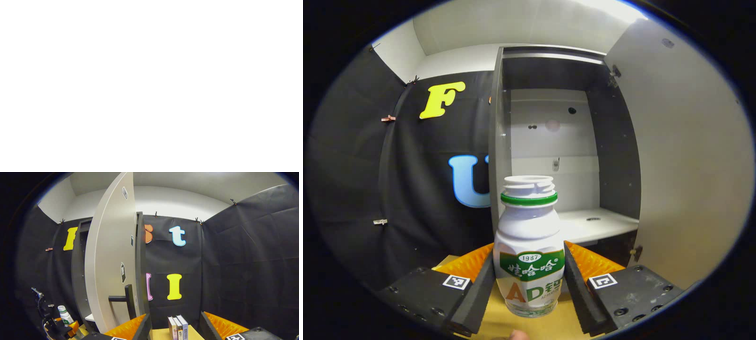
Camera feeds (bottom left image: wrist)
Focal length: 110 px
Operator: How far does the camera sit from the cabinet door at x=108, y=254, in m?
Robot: Maybe 0.164 m.
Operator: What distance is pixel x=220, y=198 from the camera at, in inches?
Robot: 53.9 in or so.
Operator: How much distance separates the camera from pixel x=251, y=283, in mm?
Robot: Estimated at 413 mm.
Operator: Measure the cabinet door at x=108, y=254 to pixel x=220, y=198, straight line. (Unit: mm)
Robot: Just about 2176 mm.
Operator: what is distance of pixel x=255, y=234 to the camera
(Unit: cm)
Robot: Roughly 41.4 cm from the viewpoint.
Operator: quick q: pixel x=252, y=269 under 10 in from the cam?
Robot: Nope
